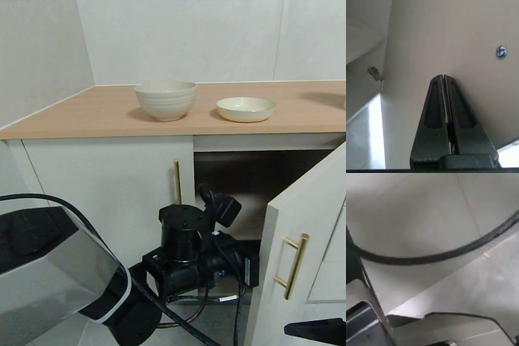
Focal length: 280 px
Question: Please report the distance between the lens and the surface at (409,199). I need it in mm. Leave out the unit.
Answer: 729

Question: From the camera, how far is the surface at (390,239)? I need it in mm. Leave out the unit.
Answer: 807

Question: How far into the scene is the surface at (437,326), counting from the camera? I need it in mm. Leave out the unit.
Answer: 669

